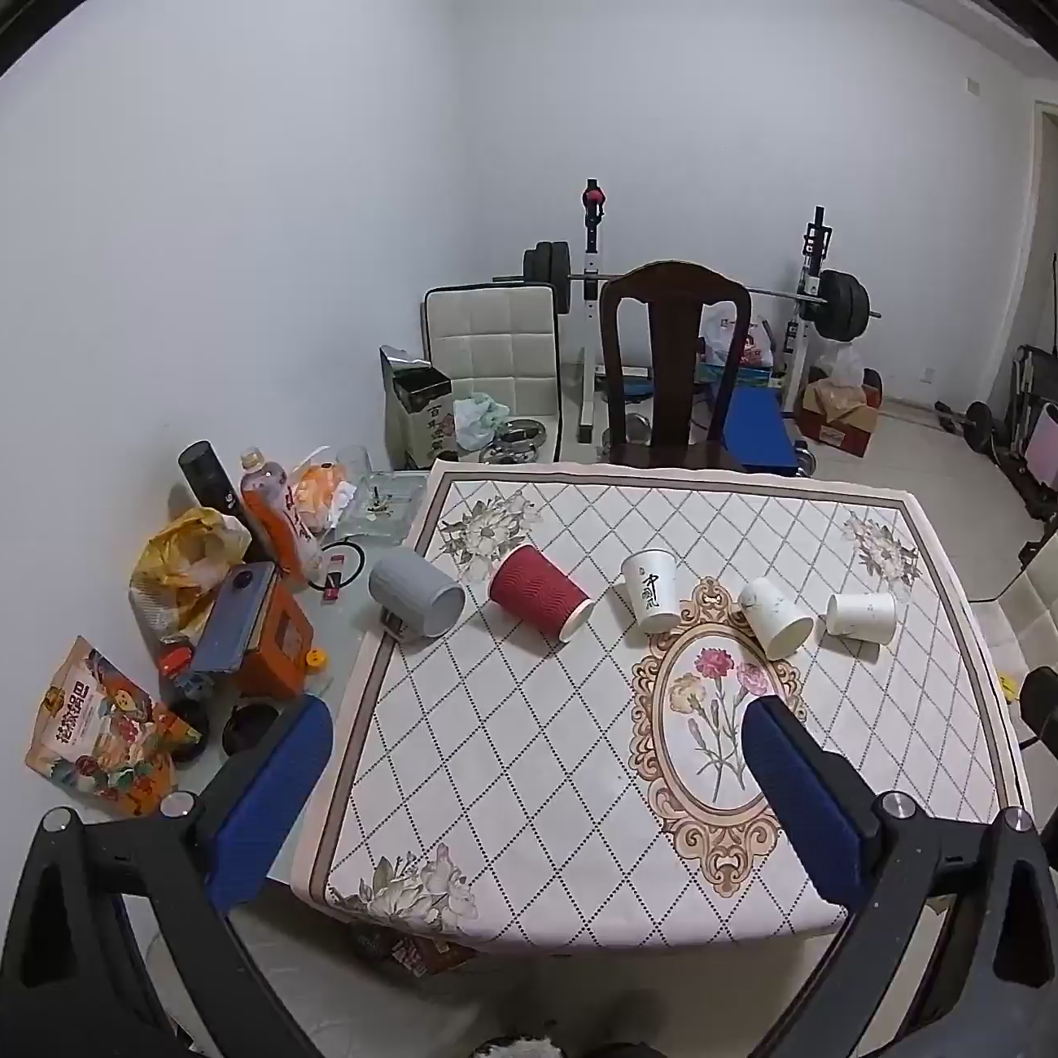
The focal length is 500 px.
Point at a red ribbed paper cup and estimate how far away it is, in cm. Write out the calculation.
Position in the image: (535, 602)
Endpoints: (496, 558), (575, 630)
Size in pixels = √((575 - 496)² + (630 - 558)²) = 107 px
Physical size ≈ 12.7 cm
Depth = focal length × physical size / size in pixels = 500 × 12.7 / 107 = 59.3 cm
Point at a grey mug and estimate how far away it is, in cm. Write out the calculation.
Position in the image: (417, 602)
Endpoints: (377, 561), (447, 631)
Size in pixels = √((447 - 377)² + (631 - 561)²) = 99 px
Physical size ≈ 12.5 cm
Depth = focal length × physical size / size in pixels = 500 × 12.5 / 99 = 63.1 cm
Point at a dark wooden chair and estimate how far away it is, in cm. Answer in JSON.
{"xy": [671, 366], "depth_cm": 128.0}
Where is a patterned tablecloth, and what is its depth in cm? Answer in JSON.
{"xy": [531, 773], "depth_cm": 49.5}
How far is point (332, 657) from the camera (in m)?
0.613
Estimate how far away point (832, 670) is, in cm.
54.3
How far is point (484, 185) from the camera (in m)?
1.783
